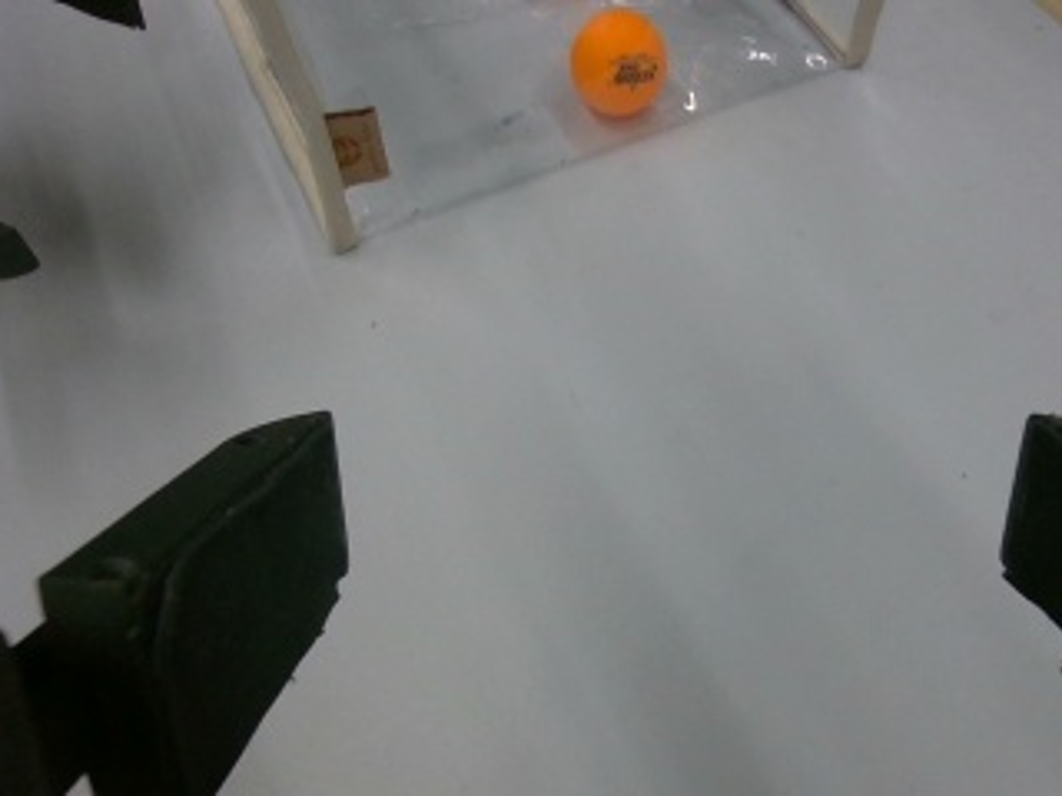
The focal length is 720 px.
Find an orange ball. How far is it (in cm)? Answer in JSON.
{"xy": [622, 51], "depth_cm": 28.5}
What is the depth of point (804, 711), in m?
0.205
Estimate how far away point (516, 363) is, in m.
0.256
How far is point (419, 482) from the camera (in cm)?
23.5
